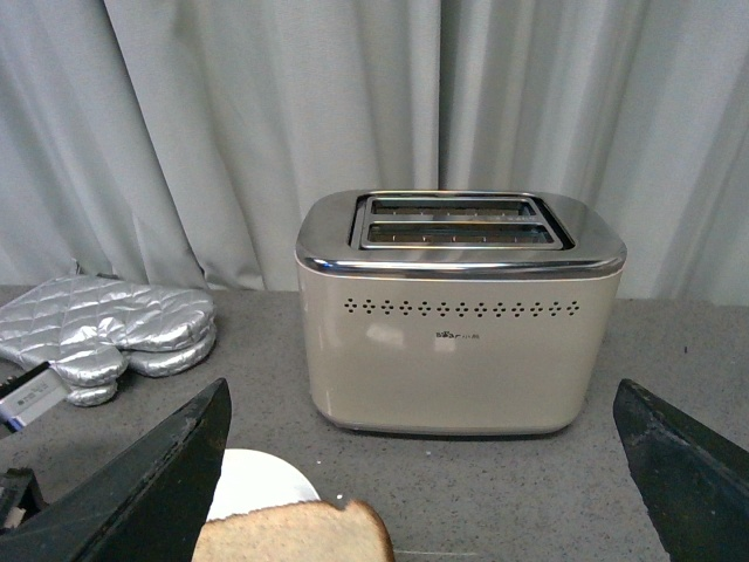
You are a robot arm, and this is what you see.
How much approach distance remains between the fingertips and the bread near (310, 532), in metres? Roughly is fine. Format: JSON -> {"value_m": 0.11}
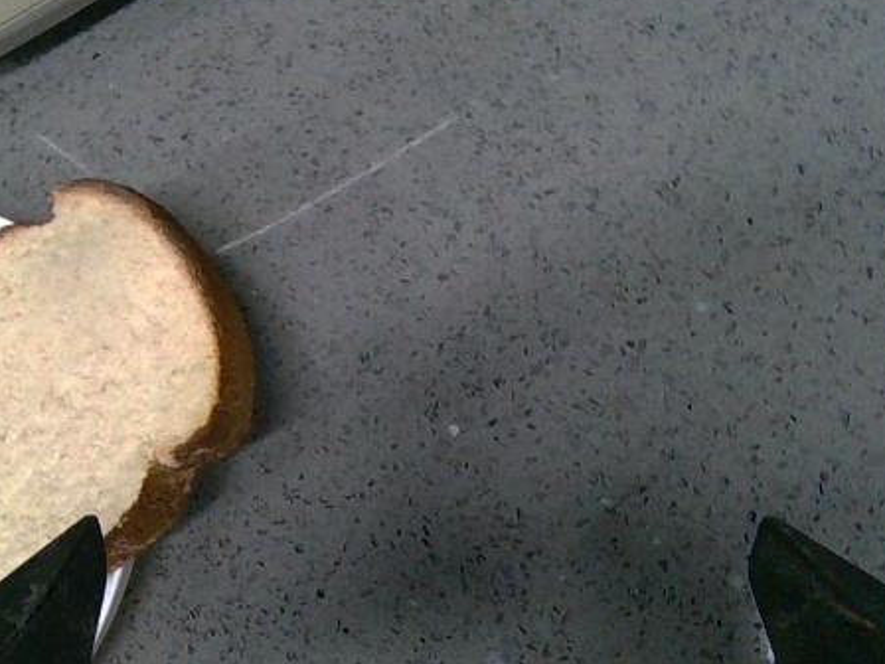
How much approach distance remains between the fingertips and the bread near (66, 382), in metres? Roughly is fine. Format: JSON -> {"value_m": 0.10}
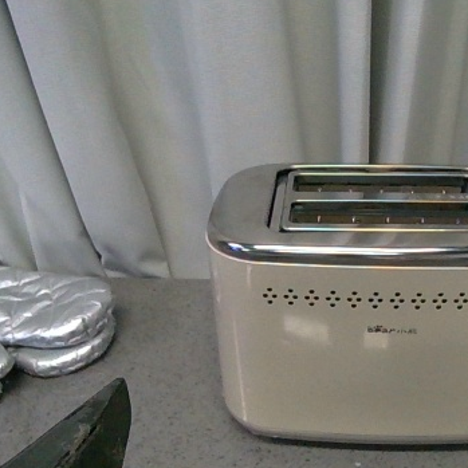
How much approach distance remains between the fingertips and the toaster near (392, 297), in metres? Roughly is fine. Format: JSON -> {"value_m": 0.21}
